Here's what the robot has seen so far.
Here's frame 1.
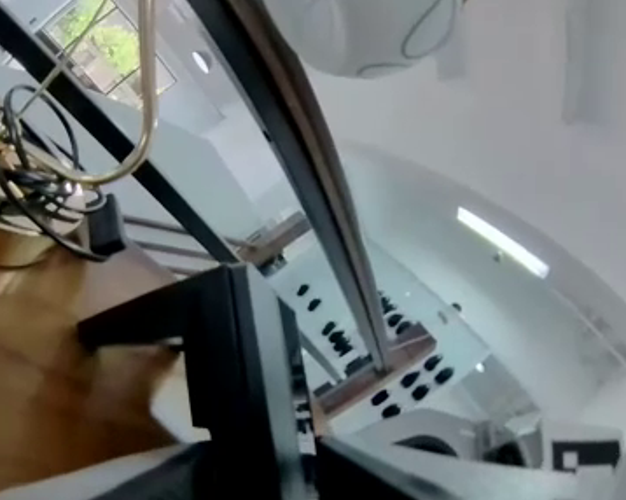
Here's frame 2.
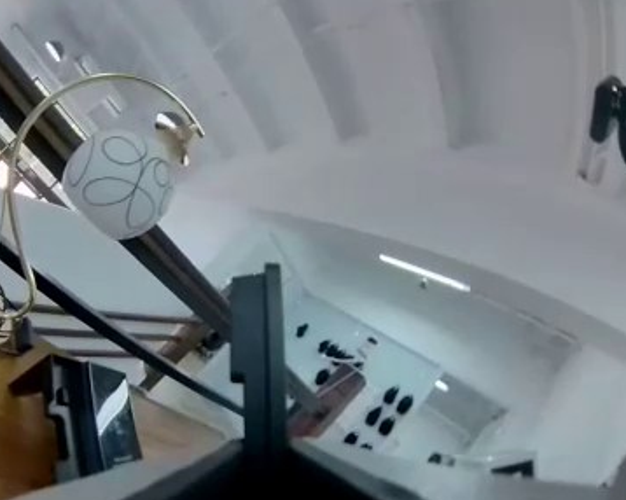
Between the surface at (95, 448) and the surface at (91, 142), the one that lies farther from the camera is the surface at (91, 142).
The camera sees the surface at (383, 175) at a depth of 9 ft.
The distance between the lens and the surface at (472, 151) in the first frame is 7 ft.
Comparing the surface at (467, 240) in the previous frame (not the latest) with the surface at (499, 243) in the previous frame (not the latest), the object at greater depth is the surface at (467, 240) in the previous frame (not the latest).
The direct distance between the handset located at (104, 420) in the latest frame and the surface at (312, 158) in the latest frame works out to 13 ft.
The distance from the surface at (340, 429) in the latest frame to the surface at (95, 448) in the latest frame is 11 ft.
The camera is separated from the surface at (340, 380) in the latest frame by 5 ft.
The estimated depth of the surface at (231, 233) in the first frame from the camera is 7 ft.
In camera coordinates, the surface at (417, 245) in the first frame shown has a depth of 13 ft.
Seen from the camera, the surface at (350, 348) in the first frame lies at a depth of 11 ft.
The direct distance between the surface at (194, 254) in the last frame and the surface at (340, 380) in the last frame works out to 10 ft.
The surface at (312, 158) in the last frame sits 12 ft from the camera.
